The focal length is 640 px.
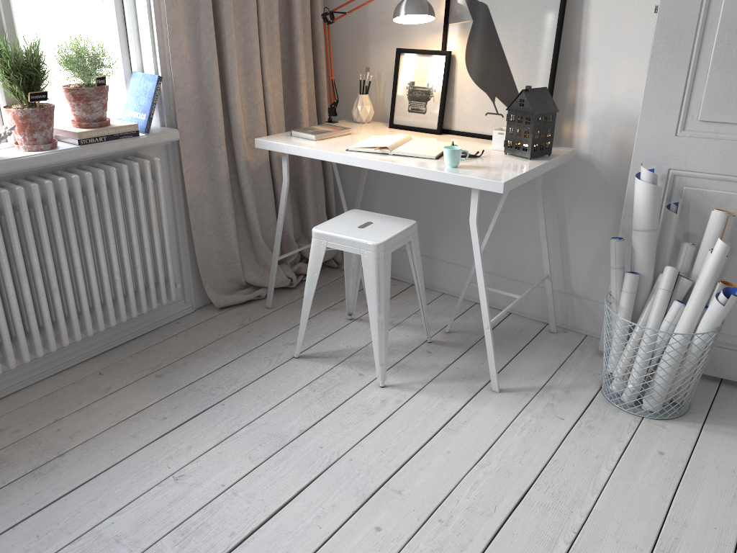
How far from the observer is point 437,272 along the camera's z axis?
3.08 meters

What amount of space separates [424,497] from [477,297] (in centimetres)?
134

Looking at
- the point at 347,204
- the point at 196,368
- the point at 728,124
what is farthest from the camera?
the point at 347,204

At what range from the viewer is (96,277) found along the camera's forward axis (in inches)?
93.2

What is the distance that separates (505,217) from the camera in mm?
2776

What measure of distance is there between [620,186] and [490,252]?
64 centimetres

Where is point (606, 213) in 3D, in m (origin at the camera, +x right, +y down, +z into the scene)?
(0.94, -0.24, 2.51)

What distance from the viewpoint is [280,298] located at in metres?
3.01

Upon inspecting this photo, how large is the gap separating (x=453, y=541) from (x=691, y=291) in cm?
121

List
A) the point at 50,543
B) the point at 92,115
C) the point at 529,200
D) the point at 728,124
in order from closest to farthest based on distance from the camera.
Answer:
the point at 50,543 < the point at 728,124 < the point at 92,115 < the point at 529,200

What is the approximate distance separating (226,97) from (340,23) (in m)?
0.72

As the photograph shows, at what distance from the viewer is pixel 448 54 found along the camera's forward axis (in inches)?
102

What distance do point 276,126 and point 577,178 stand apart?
131cm

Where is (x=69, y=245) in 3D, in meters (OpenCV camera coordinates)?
(-1.04, -0.10, 2.22)

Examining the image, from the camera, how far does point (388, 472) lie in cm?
190

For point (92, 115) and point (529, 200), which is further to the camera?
point (529, 200)

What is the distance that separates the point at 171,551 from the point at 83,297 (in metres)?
1.05

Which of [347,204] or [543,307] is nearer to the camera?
[543,307]

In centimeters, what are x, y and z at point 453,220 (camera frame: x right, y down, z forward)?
(39, -25, 294)

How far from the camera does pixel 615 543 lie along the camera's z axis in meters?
1.66

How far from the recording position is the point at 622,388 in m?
2.18

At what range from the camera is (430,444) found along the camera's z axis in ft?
6.64

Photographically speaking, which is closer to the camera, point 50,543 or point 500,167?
point 50,543
